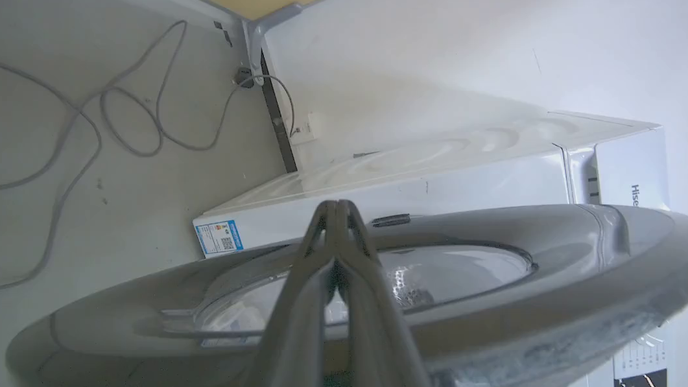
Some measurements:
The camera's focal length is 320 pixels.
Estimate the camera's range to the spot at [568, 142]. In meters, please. Somewhere near 0.496 meters.
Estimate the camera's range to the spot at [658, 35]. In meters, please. Somewhere near 0.787 meters.
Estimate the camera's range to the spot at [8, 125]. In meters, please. Somewhere near 0.461 meters.
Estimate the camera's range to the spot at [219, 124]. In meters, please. Somewhere near 0.917 meters.
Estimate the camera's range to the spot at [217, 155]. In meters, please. Somewhere near 0.886 meters.
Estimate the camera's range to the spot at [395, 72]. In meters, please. Somewhere near 1.016 meters.
